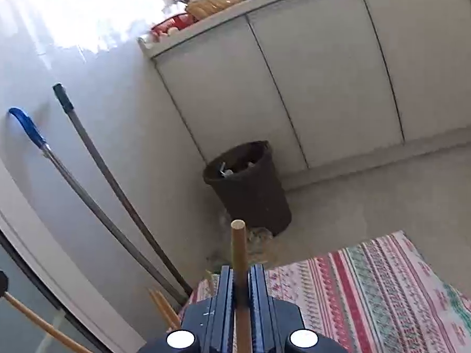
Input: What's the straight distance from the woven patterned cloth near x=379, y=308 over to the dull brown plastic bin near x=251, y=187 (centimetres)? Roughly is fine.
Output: 65 centimeters
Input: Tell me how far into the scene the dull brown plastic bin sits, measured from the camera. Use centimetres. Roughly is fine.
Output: 104 centimeters
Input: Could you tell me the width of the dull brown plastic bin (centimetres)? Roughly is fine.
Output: 22 centimeters
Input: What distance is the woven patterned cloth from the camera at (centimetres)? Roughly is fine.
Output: 45 centimeters
